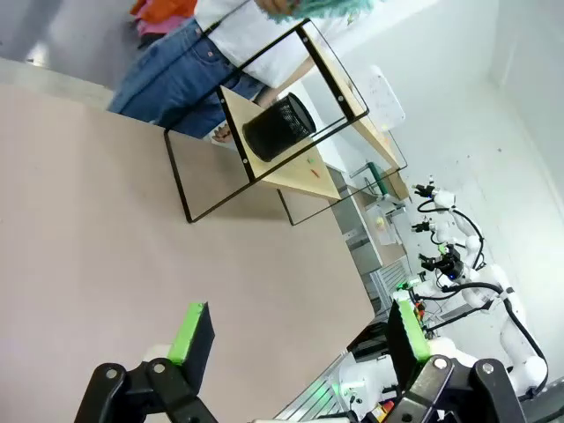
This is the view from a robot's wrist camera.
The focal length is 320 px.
Question: Pixel [205, 133] and pixel [508, 134]: which of them is farther from the lens?
Answer: pixel [508, 134]

Question: Tell me how far it is between pixel [497, 58] and pixel [205, 133]. Roughly is fine.
Answer: 3.22 metres

Question: Find the distance between pixel [374, 84] and pixel [508, 134]. Roughly is fine.
Answer: 3.49 metres

Question: Judging from the image, how far is pixel [243, 267] from pixel [146, 102]? Roughly is fine.
Answer: 0.58 metres

Question: Between pixel [350, 45] and pixel [374, 84], which is further from where the shot was taken?
Answer: pixel [350, 45]

Question: How much farther from the camera is pixel [497, 58] than pixel [146, 102]? Roughly is fine.
Answer: 1.67 metres

Question: Pixel [243, 267] is how far from the camera? Roughly is fine.
Answer: 0.64 metres

